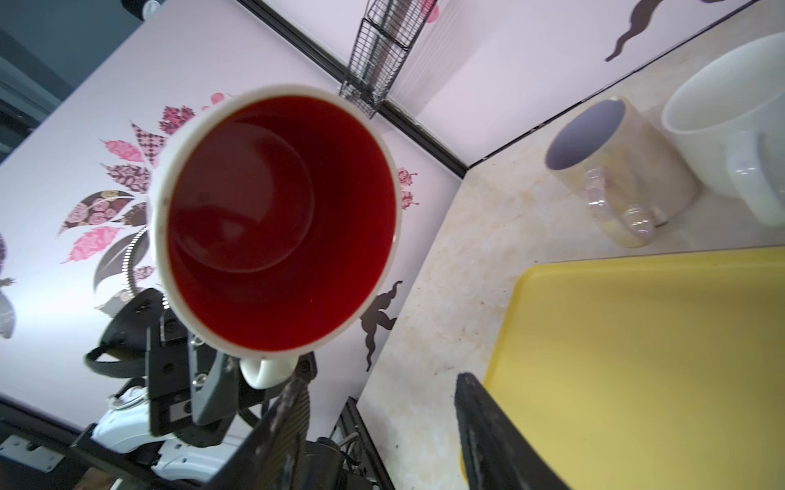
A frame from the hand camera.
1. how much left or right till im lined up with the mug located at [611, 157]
220 millimetres right
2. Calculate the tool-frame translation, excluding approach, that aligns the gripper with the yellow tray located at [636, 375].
224 millimetres right, then 123 millimetres down
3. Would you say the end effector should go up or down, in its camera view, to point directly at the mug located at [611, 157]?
Up
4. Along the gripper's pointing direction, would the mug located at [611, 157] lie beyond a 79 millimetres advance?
Yes
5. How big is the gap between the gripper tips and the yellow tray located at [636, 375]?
273 millimetres
